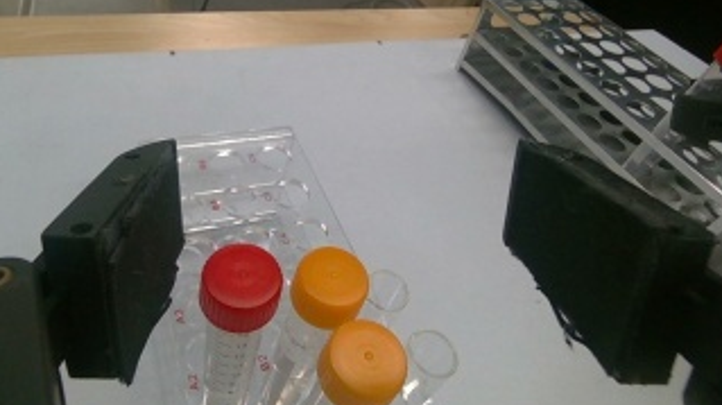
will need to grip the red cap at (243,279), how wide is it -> 2.0 centimeters.
